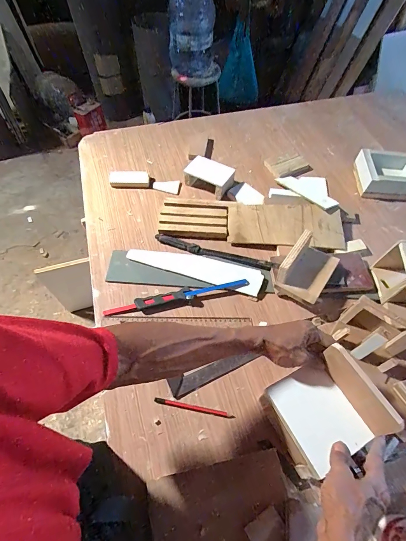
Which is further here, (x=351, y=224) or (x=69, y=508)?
(x=351, y=224)

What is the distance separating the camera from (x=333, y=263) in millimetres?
626

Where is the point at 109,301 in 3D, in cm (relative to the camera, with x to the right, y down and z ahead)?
(-20.1, 6.6, 63.2)

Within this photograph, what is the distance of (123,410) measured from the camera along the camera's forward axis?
0.511 metres

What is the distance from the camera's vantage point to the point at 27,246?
1.706m

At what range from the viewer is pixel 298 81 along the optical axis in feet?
6.807

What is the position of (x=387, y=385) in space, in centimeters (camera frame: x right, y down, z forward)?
(34.3, 21.3, 54.5)

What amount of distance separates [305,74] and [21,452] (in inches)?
98.79

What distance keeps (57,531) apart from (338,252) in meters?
0.674

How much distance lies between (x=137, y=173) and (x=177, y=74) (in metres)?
1.242

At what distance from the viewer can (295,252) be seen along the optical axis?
58.2cm

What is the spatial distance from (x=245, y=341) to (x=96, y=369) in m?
0.206

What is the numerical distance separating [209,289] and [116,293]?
7.95 inches

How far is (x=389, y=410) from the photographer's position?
14.69 inches

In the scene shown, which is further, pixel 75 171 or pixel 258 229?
pixel 75 171

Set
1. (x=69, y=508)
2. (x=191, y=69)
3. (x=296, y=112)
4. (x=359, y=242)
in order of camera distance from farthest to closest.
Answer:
1. (x=191, y=69)
2. (x=296, y=112)
3. (x=359, y=242)
4. (x=69, y=508)

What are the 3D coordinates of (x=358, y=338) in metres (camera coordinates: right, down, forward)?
(0.304, 0.133, 0.574)

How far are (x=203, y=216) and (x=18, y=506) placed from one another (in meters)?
0.630

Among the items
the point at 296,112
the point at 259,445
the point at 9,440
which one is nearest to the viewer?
the point at 9,440

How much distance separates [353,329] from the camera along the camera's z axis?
0.584m

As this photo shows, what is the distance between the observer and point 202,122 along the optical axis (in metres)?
0.984

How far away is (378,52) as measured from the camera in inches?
67.56

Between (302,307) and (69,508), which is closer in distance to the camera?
(69,508)
